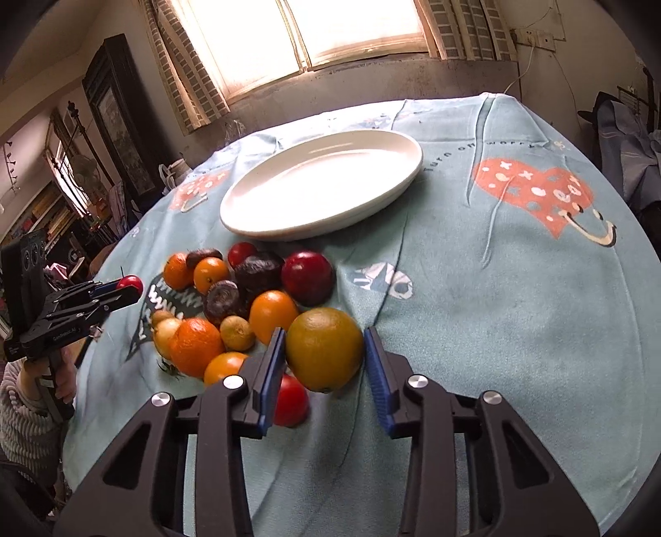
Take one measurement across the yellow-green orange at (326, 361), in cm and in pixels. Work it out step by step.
True size ≈ 4.1 cm
Opposite edges: (317, 307), (332, 391)
Size in pixels = √((332 - 317)² + (391 - 307)²) = 85 px
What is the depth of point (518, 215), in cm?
16.6
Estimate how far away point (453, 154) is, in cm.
26.5
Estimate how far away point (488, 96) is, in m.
0.409
